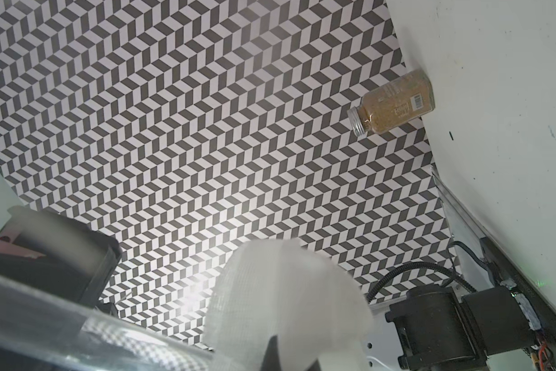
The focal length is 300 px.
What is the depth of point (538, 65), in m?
0.182
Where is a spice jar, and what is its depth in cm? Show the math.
Pixel: (395, 106)
Edges: (381, 85), (400, 125)
Apparent size = √((400 - 381)² + (125 - 85)²) = 44 px
True size ≈ 5.9 cm
Depth = focal length · true size / apparent size = 300 · 5.9 / 44 = 40.2 cm
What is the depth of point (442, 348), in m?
0.327
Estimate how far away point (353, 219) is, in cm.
69.0
